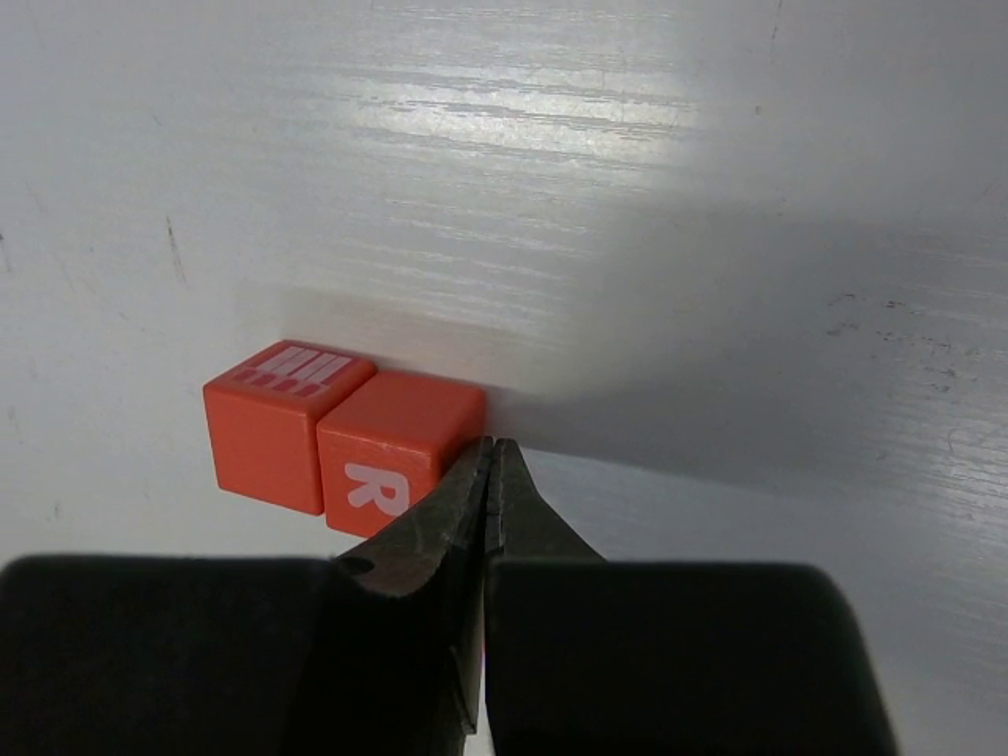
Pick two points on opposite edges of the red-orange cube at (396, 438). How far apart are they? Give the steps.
Actual size ≈ 4.1 cm
Edges: (323, 496), (464, 385)
Size in the image = sqrt((464 - 323)^2 + (496 - 385)^2) = 179 px
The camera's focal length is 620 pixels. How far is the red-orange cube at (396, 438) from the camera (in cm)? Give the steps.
Distance from the camera = focal length * actual size / size in the image = 620 * 4.1 / 179 = 14.2 cm
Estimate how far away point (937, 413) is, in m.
0.123
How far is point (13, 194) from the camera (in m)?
0.171
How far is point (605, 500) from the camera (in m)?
0.154
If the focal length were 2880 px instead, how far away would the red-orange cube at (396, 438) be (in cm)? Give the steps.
Distance from the camera = focal length * actual size / size in the image = 2880 * 4.1 / 179 = 66.0 cm
